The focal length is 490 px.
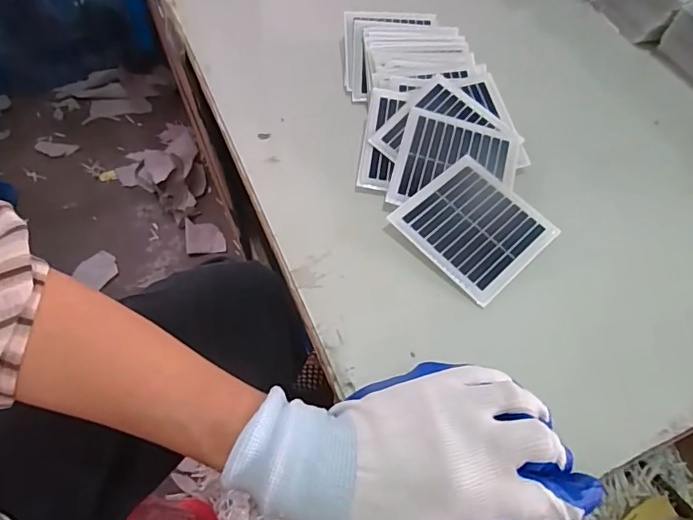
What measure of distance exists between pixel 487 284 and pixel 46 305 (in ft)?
0.90

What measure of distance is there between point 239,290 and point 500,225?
213mm

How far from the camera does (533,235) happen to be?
375 mm

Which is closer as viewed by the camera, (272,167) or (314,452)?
(314,452)

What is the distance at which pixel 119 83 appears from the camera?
1.68m

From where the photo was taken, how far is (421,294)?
1.158 ft

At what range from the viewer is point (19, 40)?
158.4 centimetres

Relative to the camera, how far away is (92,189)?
143.1cm

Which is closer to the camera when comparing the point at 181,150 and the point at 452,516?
the point at 452,516

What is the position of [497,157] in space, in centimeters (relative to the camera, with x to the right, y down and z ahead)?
(12.5, -8.5, 40.9)

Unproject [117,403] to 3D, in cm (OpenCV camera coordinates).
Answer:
(-11.6, 7.2, 25.0)

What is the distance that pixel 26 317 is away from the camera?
25.1 centimetres

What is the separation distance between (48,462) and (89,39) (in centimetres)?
165.1

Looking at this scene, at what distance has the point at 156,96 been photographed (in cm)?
165.4

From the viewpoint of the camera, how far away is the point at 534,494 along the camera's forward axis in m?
0.24

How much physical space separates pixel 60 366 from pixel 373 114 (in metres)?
0.30

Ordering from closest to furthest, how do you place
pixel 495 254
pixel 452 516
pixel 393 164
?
pixel 452 516, pixel 495 254, pixel 393 164

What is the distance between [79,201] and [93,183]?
7.4cm

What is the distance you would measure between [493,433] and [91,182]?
149.0cm

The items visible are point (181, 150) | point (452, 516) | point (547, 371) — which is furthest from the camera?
point (181, 150)

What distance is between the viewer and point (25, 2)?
4.909ft

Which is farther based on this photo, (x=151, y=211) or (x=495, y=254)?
(x=151, y=211)

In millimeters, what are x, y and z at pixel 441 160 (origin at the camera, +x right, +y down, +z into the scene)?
(77, -81, 401)
